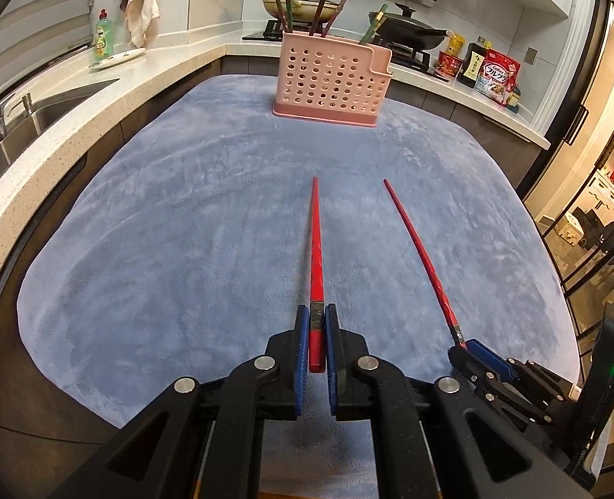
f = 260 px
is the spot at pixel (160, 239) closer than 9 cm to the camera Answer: No.
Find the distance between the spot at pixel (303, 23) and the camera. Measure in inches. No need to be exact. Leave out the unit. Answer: 29
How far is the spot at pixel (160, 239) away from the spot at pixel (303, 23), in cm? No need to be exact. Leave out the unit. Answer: 103
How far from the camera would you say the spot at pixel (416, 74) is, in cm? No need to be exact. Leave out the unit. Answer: 65
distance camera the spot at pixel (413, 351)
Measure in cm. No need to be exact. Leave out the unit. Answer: 19
